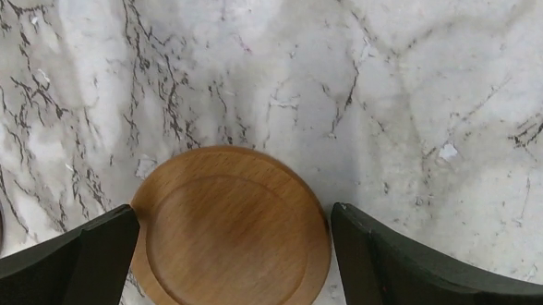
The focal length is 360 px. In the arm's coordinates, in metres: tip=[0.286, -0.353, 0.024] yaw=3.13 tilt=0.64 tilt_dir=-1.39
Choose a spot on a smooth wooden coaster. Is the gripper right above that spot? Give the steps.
Smooth wooden coaster: at (232, 257)
Where the gripper would land: (234, 211)
Error right in the image: about -0.001 m
Error up in the image: about -0.021 m
Image right, in the arm's axes = (cos(yaw), sin(yaw)) = (cos(3.13), sin(3.13)) = (-1.000, 0.012)
Image up, in the arm's axes = (-sin(yaw), cos(yaw)) = (-0.012, -1.000)
Move = error right * image right + error up * image up = -0.001 * (-1.000, 0.012) + (-0.021) * (-0.012, -1.000) = (0.001, 0.021) m
Goal = tip + move = (0.286, -0.353) + (0.001, 0.021) = (0.287, -0.332) m
Distance to move = sqrt(0.001^2 + 0.021^2) = 0.021 m
Lined up (within 0.02 m)? 0.021 >= 0.02, so no
